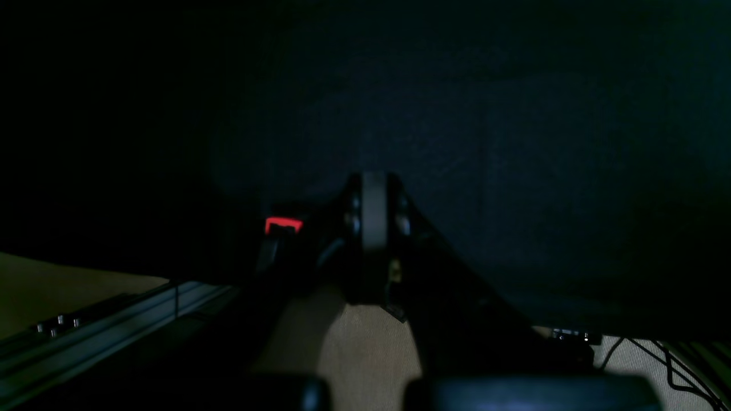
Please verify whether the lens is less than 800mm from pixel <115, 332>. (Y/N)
Y.
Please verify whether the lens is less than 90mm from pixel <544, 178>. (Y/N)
N.
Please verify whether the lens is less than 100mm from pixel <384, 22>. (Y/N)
N.
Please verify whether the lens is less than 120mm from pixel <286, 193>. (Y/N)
N.
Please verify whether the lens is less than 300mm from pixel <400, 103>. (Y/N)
Y.
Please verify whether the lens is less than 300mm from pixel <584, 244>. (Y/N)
Y.
